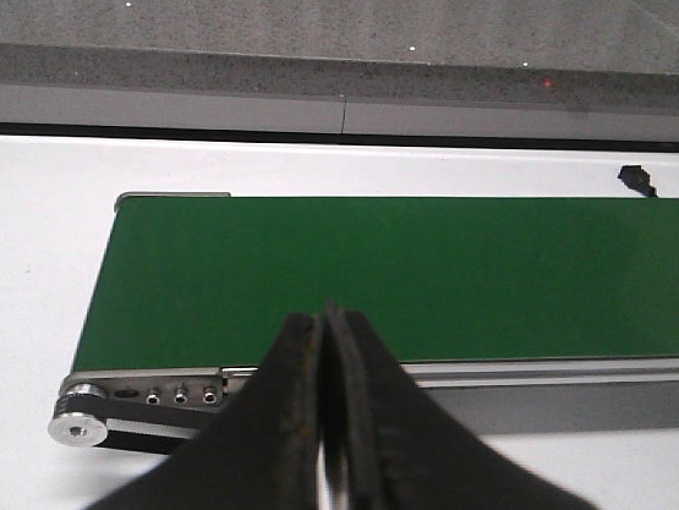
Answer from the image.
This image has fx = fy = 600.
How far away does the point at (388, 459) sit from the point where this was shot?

Approx. 7.0 cm

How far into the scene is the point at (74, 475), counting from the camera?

Approx. 34.1 cm

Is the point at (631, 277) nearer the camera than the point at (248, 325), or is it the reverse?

The point at (248, 325)

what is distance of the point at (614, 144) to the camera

Approx. 66.0 cm

